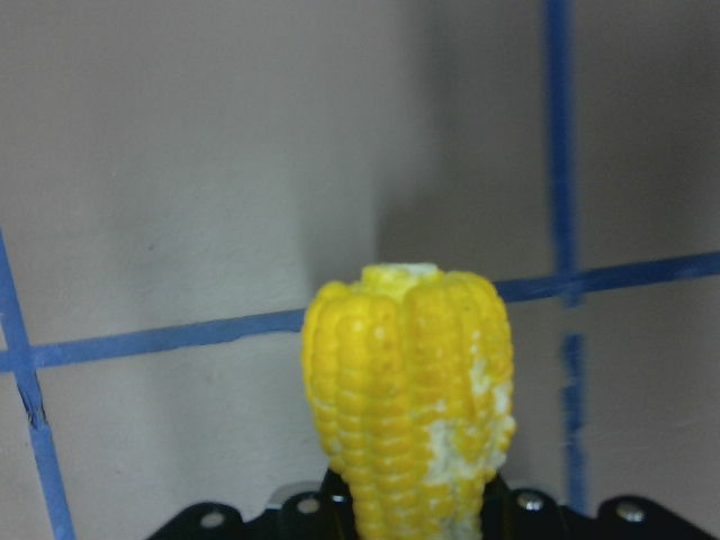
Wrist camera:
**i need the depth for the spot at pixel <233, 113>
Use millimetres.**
209 mm

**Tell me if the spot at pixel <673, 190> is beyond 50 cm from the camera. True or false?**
false

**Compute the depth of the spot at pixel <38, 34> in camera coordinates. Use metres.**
0.202 m

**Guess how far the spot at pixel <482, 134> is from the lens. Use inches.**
8.4 in

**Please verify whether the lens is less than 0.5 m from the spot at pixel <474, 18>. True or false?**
true

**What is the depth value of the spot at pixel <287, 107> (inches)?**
8.2 in

